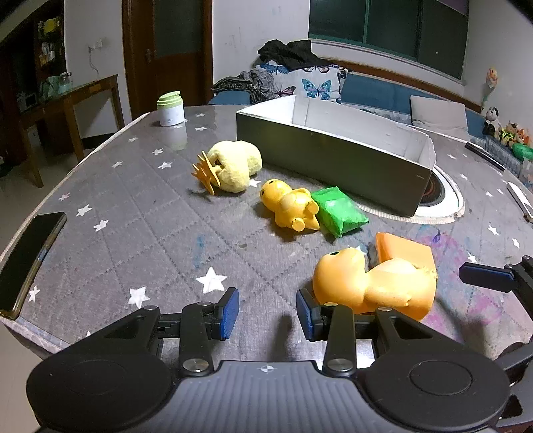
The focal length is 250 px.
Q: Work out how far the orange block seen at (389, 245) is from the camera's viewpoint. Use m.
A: Around 0.206 m.
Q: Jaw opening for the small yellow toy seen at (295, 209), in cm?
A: Around 3.8 cm.
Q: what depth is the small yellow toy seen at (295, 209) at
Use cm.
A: Around 22.5 cm.
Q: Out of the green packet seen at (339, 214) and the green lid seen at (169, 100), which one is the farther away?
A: The green lid.
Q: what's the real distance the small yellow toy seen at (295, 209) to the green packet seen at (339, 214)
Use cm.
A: Around 4.6 cm.
